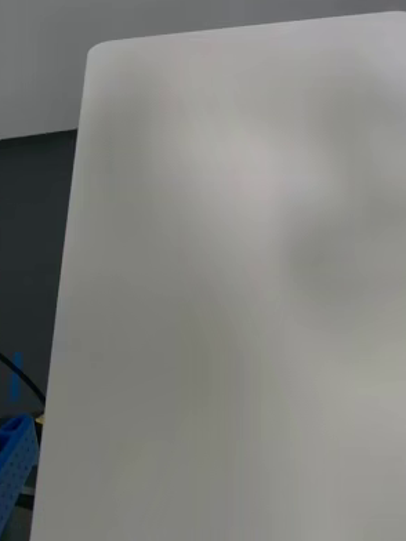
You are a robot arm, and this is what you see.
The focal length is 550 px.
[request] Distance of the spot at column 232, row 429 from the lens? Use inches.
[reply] Roughly 17.6 in
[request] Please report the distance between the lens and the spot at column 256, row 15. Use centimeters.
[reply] Roughly 176.3 cm
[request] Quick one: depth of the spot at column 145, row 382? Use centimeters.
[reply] Roughly 47.8 cm
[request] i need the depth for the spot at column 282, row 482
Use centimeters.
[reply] Roughly 41.7 cm
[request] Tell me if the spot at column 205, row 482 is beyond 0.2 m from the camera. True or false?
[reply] True
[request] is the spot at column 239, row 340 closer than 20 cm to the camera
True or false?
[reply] False
